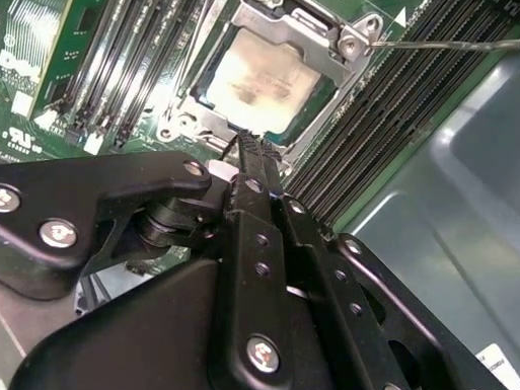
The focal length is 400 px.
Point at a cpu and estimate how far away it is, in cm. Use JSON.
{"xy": [270, 83], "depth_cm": 18.5}
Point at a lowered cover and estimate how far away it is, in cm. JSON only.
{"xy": [328, 63], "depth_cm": 17.9}
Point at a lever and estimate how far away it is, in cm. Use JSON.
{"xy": [450, 45], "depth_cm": 13.4}
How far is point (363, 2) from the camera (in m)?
0.172
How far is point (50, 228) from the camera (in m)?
0.069
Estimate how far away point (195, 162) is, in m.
0.121
